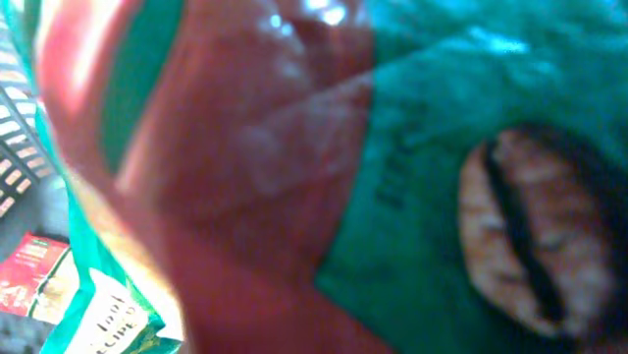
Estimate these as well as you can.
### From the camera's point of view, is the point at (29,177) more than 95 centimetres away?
no

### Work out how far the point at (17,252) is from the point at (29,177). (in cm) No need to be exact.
9

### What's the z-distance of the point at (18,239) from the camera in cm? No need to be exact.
39

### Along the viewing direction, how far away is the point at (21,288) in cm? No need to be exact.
37

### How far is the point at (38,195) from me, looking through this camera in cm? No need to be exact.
41

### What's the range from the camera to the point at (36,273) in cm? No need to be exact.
37

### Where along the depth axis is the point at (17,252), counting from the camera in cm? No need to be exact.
38

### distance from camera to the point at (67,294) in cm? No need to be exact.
37

